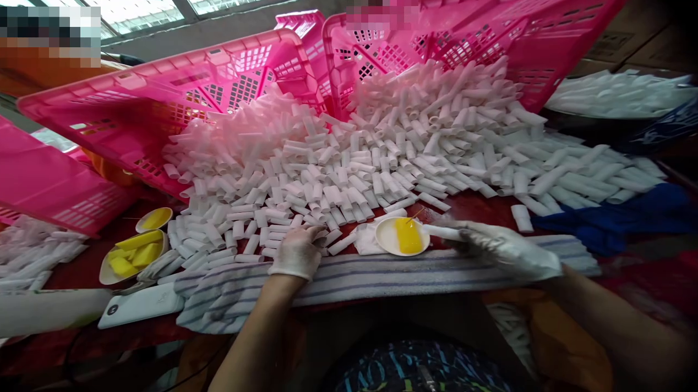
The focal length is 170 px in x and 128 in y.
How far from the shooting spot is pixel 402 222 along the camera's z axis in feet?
1.155

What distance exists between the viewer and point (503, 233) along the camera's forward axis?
251 mm

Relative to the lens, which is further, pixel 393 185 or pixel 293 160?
pixel 293 160

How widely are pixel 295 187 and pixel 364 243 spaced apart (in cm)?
23.7

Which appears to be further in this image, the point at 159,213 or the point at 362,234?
the point at 159,213

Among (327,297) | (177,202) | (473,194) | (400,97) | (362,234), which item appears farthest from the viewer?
(177,202)

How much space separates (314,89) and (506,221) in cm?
56.7

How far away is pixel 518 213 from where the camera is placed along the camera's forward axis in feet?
1.197

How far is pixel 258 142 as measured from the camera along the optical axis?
0.430 meters

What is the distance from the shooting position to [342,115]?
48.9 centimetres

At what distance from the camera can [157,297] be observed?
12.05 inches

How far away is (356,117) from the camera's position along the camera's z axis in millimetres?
481

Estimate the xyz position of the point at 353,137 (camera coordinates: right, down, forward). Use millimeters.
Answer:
(9, -204, 456)

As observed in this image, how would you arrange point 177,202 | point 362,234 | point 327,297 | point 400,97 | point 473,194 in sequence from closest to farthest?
point 327,297 < point 362,234 < point 473,194 < point 400,97 < point 177,202

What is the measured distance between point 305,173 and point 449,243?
1.157ft

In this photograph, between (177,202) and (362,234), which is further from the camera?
(177,202)

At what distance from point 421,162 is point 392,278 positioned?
336mm

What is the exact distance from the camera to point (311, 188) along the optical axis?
414mm

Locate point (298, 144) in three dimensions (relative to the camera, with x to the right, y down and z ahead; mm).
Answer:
(-130, -176, 434)

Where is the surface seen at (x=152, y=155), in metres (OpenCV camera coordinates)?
(-0.507, -0.137, 0.410)

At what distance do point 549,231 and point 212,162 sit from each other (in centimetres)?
75.2

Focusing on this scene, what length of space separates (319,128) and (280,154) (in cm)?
13.7

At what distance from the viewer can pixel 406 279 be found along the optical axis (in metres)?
0.298
